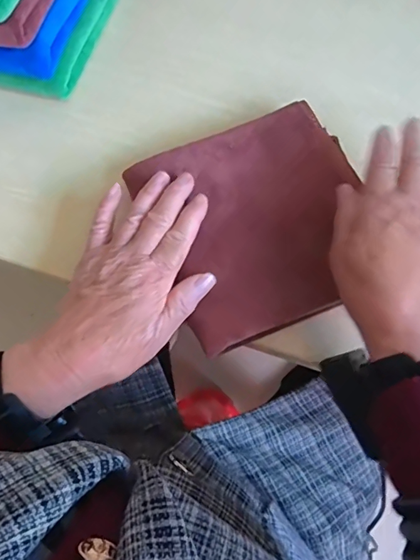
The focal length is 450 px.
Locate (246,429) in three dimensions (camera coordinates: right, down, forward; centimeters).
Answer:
(3.9, 16.0, 48.0)

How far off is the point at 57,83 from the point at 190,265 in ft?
0.700

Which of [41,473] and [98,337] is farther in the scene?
[98,337]

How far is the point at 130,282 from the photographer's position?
0.300m

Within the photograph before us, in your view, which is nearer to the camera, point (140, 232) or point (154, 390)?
point (140, 232)

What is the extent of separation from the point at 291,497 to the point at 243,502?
0.365 feet

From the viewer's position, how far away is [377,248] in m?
0.285

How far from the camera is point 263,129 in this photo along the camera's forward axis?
37.3cm

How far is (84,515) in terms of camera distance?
186 millimetres

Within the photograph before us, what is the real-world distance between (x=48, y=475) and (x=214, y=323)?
16.4 cm

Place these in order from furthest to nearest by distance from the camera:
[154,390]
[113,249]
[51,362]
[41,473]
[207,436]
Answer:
[154,390] → [207,436] → [113,249] → [51,362] → [41,473]

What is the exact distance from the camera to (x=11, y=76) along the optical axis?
389 millimetres

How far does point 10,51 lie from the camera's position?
36.4cm

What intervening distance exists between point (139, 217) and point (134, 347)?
9.4 centimetres

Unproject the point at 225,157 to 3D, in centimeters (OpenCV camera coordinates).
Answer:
(1.3, -10.0, 36.6)

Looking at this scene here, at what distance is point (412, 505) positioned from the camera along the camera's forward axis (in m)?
0.233

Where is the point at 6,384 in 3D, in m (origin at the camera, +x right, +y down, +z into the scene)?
(-0.129, 0.066, 0.285)

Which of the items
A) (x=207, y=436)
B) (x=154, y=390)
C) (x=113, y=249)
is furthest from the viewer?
(x=154, y=390)

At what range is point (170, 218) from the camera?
0.324 m

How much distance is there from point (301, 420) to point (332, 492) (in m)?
0.079

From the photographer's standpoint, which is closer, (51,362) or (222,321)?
(51,362)

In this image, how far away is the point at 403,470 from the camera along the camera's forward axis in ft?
0.793

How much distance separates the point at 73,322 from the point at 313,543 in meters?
0.321
